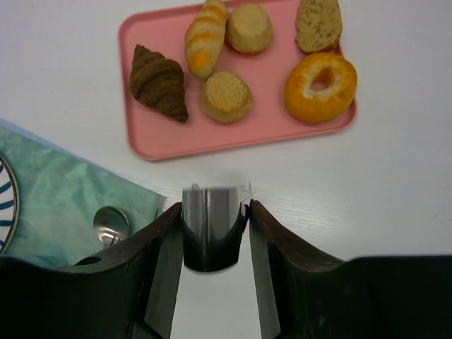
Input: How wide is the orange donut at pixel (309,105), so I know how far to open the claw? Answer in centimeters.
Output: It measures about 8.7 centimeters.
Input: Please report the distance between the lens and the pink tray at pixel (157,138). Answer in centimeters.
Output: The depth is 36.8 centimeters.
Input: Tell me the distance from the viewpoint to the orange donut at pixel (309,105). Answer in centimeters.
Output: Looks like 34.0 centimeters.
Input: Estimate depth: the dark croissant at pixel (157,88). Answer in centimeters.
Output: 33.8 centimeters, roughly.
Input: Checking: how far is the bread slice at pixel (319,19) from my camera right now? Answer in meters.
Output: Maybe 0.372 meters.
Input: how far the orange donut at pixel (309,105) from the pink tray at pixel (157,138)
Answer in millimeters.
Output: Close to 197 millimeters.
